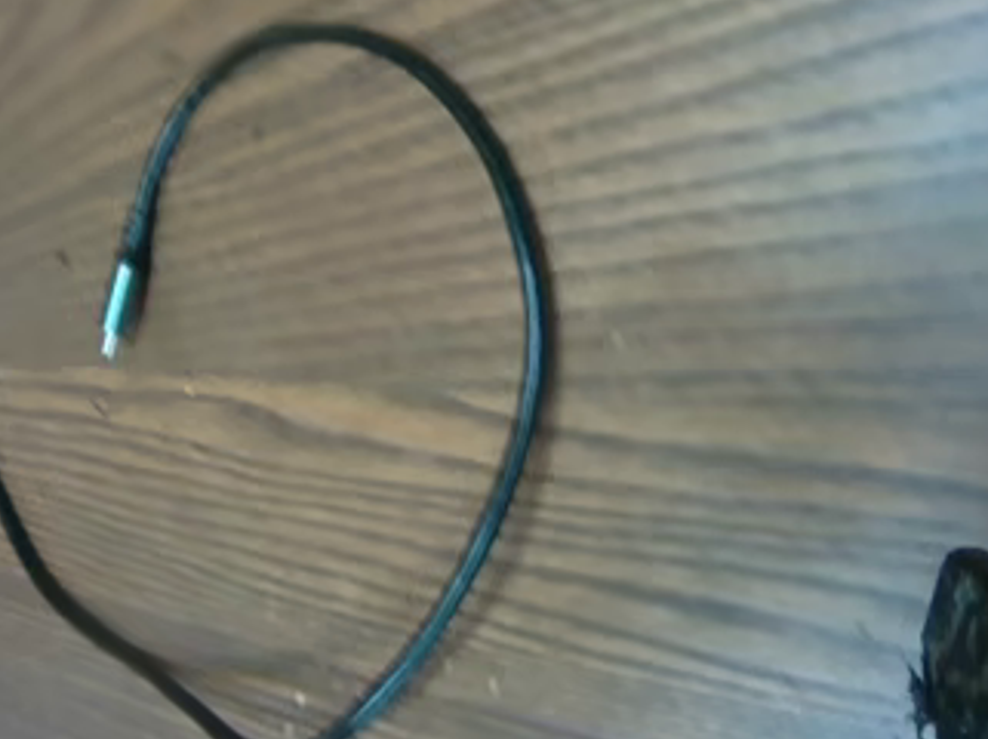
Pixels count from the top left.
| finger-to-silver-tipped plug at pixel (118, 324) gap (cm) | 22.3 |
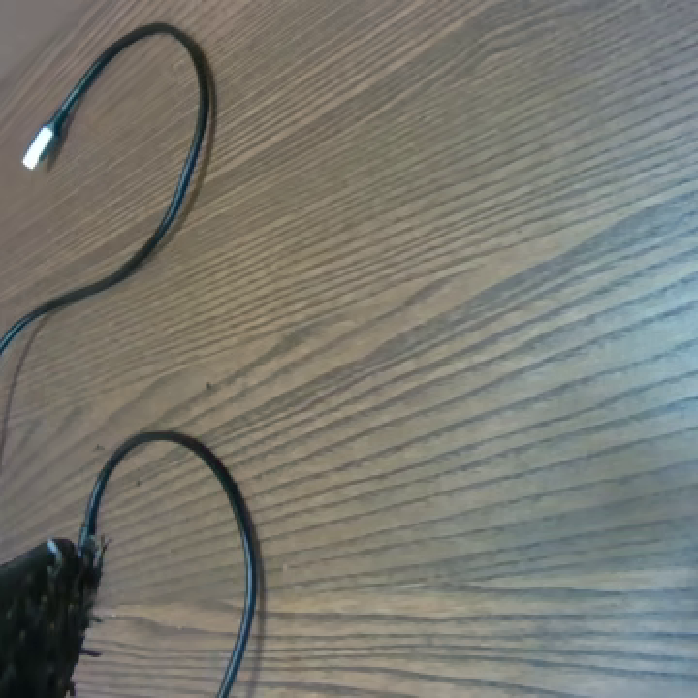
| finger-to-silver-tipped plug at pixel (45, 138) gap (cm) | 43.4 |
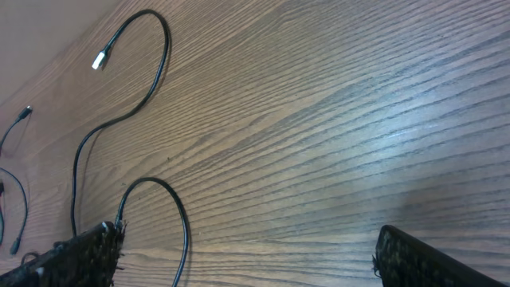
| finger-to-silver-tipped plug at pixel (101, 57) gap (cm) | 43.3 |
